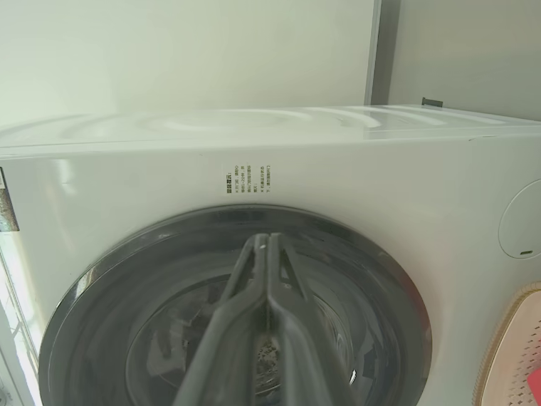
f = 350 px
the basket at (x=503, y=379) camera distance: 424 mm.
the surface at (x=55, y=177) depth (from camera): 362 mm.
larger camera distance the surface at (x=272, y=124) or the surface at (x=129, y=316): The surface at (x=272, y=124).
